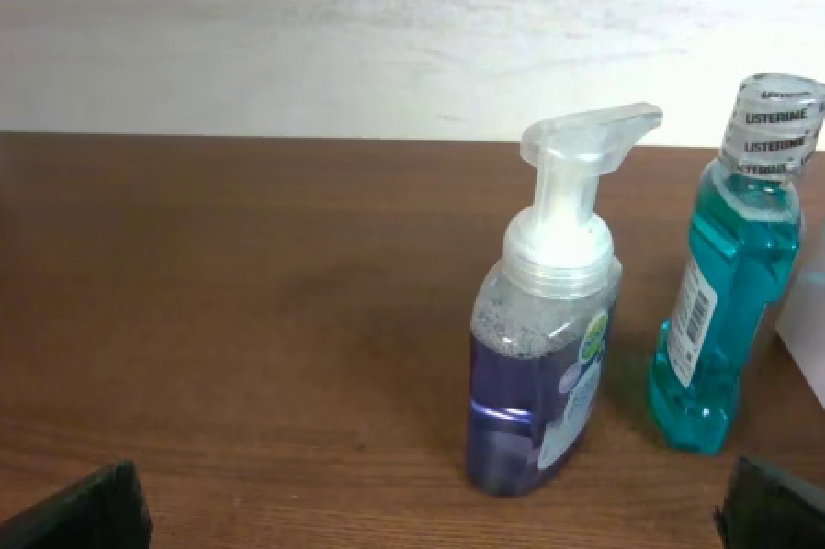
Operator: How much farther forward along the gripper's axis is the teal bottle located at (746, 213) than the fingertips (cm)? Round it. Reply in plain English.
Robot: For the fingertips to be even with the teal bottle located at (746, 213), the arm must advance 15 cm.
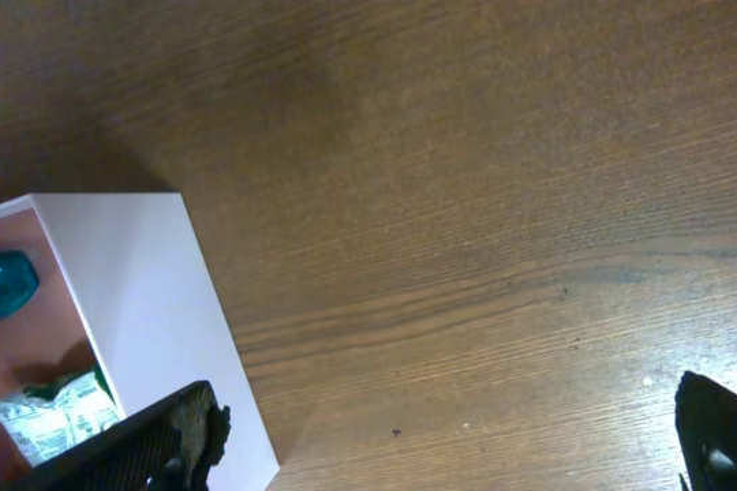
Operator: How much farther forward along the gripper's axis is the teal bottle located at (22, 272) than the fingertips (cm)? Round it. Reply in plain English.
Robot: For the fingertips to be even with the teal bottle located at (22, 272), the arm must advance 17 cm.
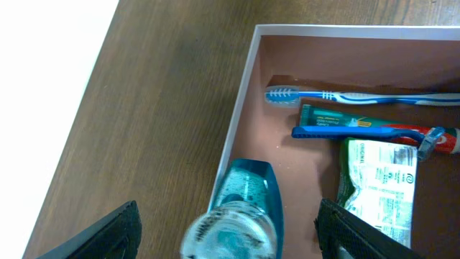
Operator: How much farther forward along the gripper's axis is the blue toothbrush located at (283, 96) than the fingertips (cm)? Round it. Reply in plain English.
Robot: For the fingertips to be even with the blue toothbrush located at (283, 96), the arm must advance 16 cm.
